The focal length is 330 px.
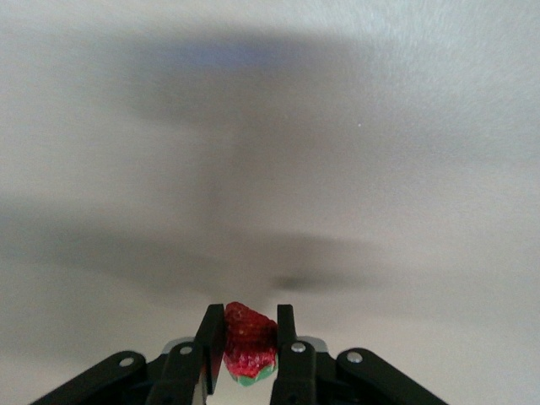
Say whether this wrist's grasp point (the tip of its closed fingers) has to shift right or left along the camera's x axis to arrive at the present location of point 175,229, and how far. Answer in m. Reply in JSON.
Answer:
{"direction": "left", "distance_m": 0.042}

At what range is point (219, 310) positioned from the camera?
155 millimetres

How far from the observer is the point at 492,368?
0.201 meters

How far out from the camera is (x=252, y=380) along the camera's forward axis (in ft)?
0.505

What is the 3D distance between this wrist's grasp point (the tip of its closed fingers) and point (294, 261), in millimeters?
40

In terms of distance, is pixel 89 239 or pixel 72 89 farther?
pixel 89 239

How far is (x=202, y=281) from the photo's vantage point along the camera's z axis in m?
0.193

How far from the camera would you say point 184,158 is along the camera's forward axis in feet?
0.527

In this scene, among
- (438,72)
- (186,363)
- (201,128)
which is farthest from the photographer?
(201,128)

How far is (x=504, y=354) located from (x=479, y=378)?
0.080 feet

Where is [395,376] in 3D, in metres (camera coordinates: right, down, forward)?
(0.038, 0.053, 0.099)

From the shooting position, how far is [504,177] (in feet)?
0.490

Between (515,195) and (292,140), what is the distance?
10.8 cm

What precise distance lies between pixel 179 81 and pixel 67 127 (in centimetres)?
6.4

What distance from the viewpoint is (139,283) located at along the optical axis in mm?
199

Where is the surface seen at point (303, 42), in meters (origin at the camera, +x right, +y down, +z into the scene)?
(0.013, -0.066, 0.134)

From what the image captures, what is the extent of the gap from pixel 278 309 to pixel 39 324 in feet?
0.593

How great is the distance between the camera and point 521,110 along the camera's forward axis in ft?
0.449

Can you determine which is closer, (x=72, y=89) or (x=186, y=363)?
(x=186, y=363)

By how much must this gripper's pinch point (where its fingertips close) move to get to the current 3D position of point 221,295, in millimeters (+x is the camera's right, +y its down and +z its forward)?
(-20, -4, 32)

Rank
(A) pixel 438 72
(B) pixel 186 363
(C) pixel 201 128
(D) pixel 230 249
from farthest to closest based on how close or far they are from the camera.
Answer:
(D) pixel 230 249, (C) pixel 201 128, (A) pixel 438 72, (B) pixel 186 363

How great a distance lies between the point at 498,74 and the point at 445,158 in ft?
0.125

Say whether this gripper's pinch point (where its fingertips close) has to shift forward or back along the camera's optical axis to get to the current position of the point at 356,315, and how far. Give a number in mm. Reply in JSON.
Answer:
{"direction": "forward", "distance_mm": 29}

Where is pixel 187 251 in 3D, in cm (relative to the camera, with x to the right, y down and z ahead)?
(-4.8, 2.7, 18.5)

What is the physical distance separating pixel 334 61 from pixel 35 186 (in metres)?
0.168

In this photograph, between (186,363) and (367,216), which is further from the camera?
(367,216)

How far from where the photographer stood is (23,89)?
0.503 ft
